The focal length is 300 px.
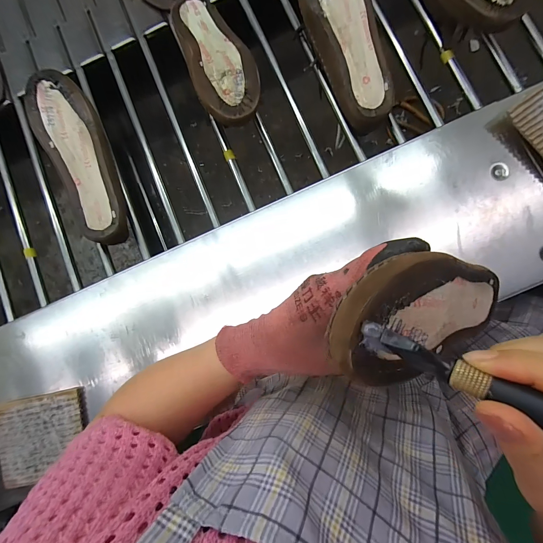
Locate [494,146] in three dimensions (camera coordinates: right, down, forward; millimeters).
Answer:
(310, -174, 414)

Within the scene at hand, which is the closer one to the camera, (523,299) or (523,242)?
(523,242)

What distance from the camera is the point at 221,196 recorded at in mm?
677

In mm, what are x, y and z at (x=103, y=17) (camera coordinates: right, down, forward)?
(-302, -457, 536)

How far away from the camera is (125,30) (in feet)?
1.744

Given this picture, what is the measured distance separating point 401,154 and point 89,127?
0.460m

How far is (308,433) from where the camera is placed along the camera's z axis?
0.242 metres

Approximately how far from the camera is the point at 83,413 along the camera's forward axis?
0.419 m

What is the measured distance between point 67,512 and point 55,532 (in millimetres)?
14

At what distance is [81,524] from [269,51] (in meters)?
0.625

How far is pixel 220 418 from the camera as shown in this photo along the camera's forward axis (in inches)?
15.10

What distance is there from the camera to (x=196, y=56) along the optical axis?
44.4 centimetres

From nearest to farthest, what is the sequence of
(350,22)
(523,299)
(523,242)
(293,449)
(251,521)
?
(251,521) < (293,449) < (523,242) < (350,22) < (523,299)

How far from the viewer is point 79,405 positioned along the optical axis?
41.8 centimetres

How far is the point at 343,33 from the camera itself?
1.407ft

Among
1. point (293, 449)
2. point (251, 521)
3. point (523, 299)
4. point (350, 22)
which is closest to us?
point (251, 521)

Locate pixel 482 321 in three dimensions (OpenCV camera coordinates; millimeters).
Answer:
(225, 53, 317)

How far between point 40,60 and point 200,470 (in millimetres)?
716

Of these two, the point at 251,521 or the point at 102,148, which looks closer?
the point at 251,521

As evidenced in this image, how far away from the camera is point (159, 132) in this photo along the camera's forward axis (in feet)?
2.194

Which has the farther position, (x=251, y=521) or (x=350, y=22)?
(x=350, y=22)

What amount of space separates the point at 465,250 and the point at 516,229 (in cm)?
7.0

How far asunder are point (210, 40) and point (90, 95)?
250 millimetres
